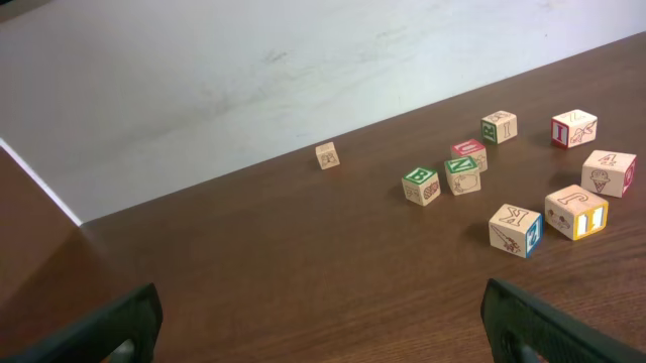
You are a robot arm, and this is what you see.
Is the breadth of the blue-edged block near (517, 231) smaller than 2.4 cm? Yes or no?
no
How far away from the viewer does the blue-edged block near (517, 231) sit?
Maybe 26.7 cm.
